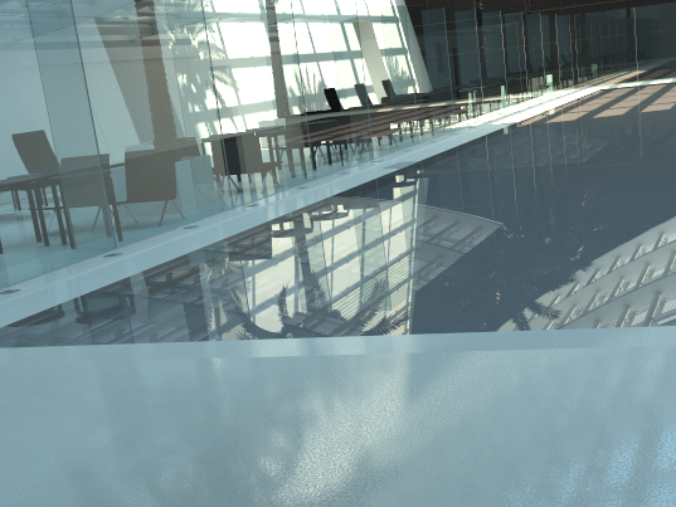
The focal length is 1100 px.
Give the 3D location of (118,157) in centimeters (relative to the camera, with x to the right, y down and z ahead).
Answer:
(-233, -100, 1207)

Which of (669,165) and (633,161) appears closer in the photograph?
(669,165)

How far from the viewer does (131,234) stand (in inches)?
479

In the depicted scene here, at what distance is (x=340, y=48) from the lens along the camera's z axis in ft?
60.6

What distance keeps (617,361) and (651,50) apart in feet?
123

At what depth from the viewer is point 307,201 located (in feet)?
47.8

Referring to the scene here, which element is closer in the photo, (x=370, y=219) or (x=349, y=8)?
(x=370, y=219)

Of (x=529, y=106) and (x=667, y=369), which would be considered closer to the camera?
(x=667, y=369)

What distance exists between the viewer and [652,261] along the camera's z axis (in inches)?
314

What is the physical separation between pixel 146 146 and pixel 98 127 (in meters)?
0.92

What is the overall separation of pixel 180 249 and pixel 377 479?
7.59 m

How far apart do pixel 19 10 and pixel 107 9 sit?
1.52 m

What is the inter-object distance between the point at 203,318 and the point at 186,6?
6.80 m

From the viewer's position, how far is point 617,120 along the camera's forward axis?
75.7 feet

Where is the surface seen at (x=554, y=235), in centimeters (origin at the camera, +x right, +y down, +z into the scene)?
(190, -15, 961)

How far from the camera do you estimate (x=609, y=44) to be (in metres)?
41.0

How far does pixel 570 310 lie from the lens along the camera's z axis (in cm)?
677

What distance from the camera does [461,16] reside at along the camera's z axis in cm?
2587

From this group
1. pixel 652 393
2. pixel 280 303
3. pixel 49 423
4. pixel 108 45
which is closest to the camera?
pixel 652 393

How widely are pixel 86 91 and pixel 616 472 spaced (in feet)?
28.9

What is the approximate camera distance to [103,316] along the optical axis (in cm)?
846

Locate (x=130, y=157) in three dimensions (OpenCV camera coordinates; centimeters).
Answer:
(-225, -102, 1228)

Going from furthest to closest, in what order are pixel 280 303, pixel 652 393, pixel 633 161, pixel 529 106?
pixel 529 106
pixel 633 161
pixel 280 303
pixel 652 393
